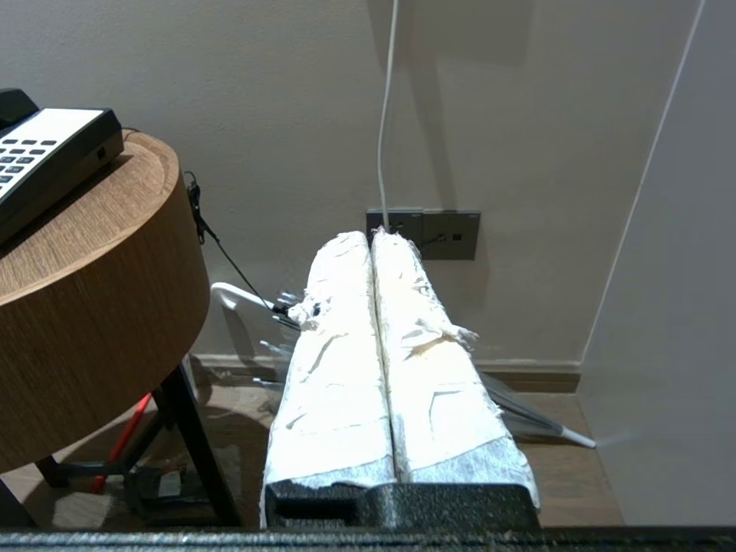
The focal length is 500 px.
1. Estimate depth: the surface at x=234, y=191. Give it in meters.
0.734 m
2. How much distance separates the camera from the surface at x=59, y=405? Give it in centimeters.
37.2 cm
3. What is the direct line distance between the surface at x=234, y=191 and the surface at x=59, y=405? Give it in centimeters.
43.2 cm
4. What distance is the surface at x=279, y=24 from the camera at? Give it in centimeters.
59.4 cm
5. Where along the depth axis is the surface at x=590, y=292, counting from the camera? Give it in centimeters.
85.7 cm
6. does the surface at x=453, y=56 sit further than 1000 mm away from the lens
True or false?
false
